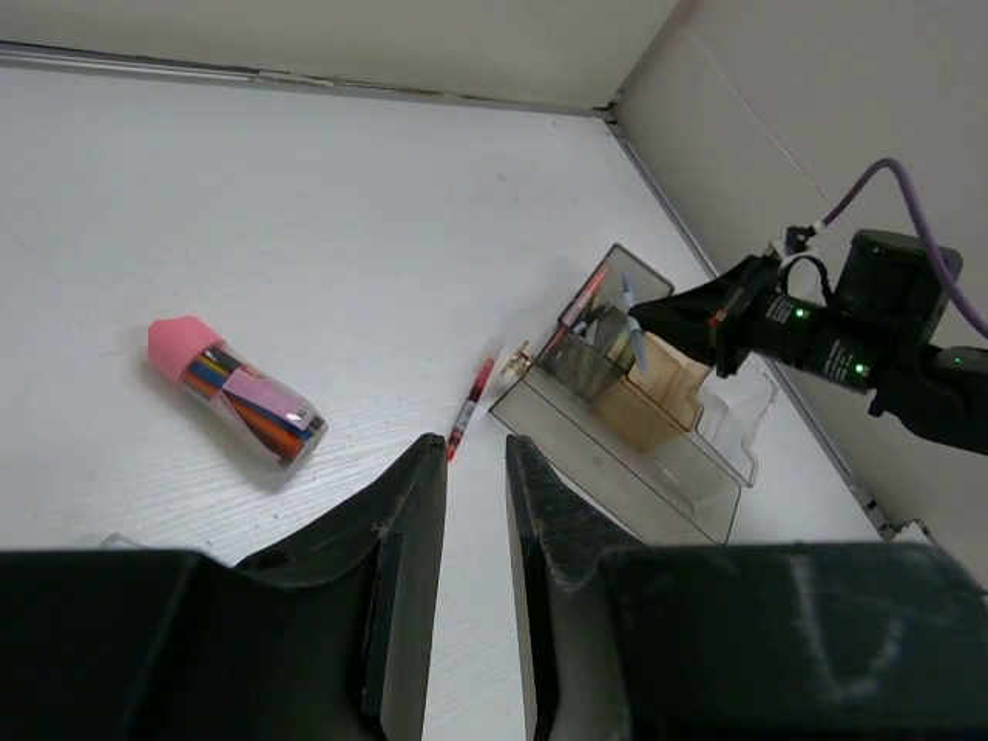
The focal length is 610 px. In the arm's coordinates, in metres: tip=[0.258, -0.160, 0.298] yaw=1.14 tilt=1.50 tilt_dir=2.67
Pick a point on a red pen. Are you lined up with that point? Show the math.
Red pen: at (491, 351)
Where the gripper would land if lowered vertically: (274, 652)
Error right in the picture ≈ 0.144 m
Error up in the picture ≈ 0.274 m
Picture right, in the arm's axes = (cos(yaw), sin(yaw)) = (cos(1.14), sin(1.14)) = (0.418, 0.909)
Picture up, in the arm's axes = (-sin(yaw), cos(yaw)) = (-0.909, 0.418)
Move = error right × picture right + error up × picture up = 0.144 × (0.418, 0.909) + 0.274 × (-0.909, 0.418) = (-0.189, 0.245) m
Target = tip + move = (0.258, -0.160) + (-0.189, 0.245) = (0.069, 0.085) m
Distance to move = √((-0.189)² + 0.245²) = 0.309 m
Lined up (within 0.02 m)? 0.309 ≥ 0.02, so no
